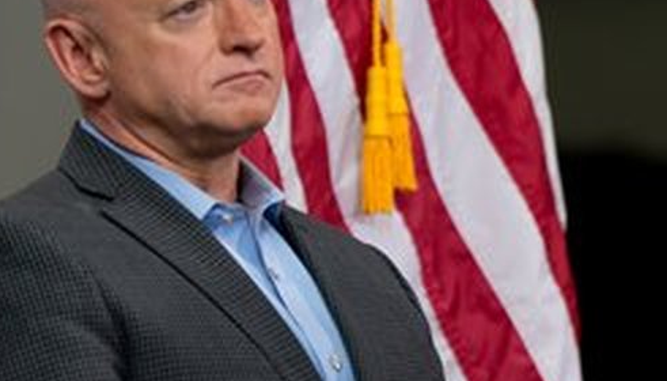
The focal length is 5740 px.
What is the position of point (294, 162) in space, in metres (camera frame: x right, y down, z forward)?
(-0.05, -0.03, 6.67)

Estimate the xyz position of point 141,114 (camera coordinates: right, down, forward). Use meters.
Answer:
(-0.18, -0.07, 5.37)

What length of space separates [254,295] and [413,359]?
0.44m

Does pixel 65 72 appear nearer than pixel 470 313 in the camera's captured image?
Yes

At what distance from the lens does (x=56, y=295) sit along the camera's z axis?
16.2ft

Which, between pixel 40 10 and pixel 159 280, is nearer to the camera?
pixel 159 280

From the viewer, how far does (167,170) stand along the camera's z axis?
211 inches

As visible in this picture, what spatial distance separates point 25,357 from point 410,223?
2065mm

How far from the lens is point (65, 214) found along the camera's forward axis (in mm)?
5136

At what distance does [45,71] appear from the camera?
7484mm

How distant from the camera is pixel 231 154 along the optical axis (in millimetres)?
5471

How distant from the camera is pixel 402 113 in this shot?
6716 millimetres

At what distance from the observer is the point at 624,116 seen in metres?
12.9

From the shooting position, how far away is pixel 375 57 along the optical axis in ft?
22.2

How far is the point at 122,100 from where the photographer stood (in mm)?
5375

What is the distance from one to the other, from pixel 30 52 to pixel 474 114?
0.70m

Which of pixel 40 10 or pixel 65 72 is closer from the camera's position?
pixel 65 72

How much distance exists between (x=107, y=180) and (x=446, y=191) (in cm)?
176

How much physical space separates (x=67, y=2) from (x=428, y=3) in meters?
1.66

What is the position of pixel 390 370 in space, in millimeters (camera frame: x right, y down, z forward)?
(55, 172, 5490)

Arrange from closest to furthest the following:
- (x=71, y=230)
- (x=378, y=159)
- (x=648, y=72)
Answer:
(x=71, y=230)
(x=378, y=159)
(x=648, y=72)

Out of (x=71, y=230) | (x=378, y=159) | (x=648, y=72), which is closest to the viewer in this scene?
(x=71, y=230)

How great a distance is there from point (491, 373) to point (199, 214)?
176 cm
